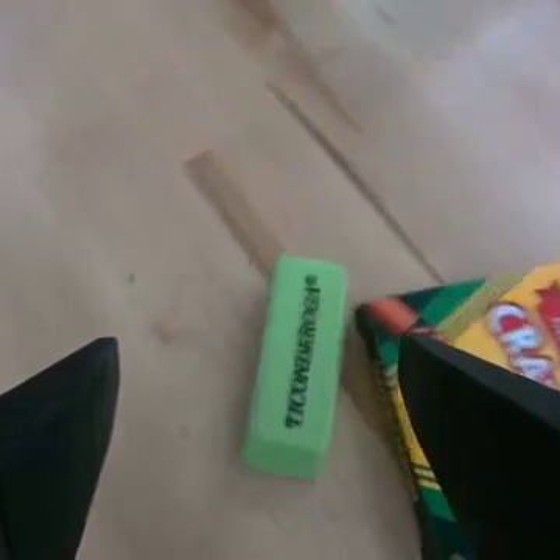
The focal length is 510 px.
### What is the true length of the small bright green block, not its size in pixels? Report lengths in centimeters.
about 6.0 centimetres

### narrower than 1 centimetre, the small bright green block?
no

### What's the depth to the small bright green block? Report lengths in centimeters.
about 13.6 centimetres

